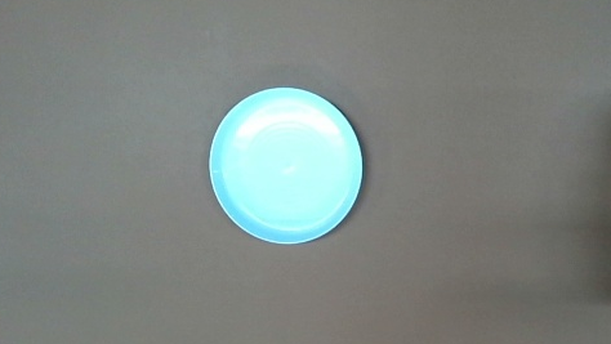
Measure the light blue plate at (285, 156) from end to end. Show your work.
Actual size ≈ 18.4 cm
Edges: (286, 88), (286, 242)
Apparent size = 242 - 88 = 154 px
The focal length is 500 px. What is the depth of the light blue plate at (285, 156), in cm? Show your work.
Depth = focal length * actual size / apparent size = 500 * 18.4 / 154 = 59.7 cm
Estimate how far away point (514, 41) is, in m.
0.575
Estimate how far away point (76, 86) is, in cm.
61.3
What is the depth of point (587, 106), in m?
0.581
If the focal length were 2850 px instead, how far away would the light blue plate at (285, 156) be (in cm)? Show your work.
Depth = focal length * actual size / apparent size = 2850 * 18.4 / 154 = 340.5 cm
